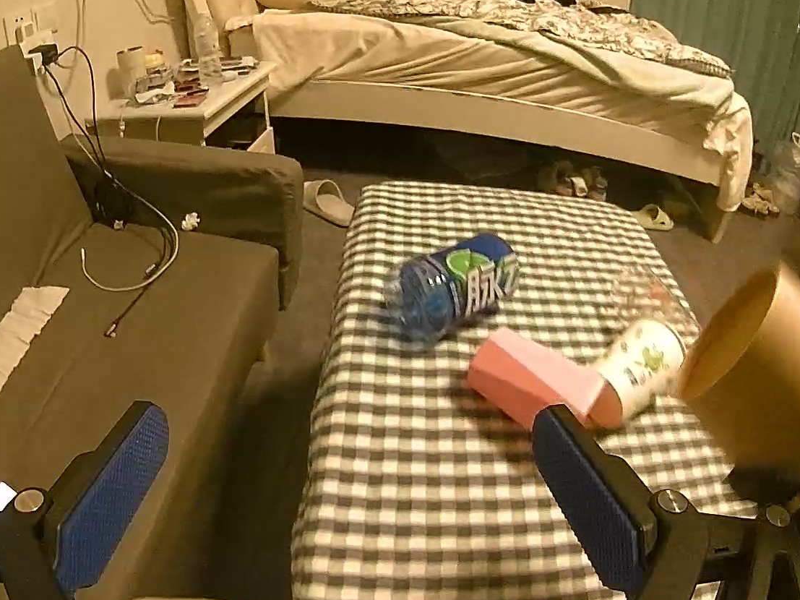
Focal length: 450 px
A person facing toward the camera: which side of the blue bottle @ (435,292) is the white printed cup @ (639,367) on for them, left or right? Left
Putting the white printed cup into the spot the blue bottle @ (435,292) currently occupies means moving it which way in the image, left or right? Left
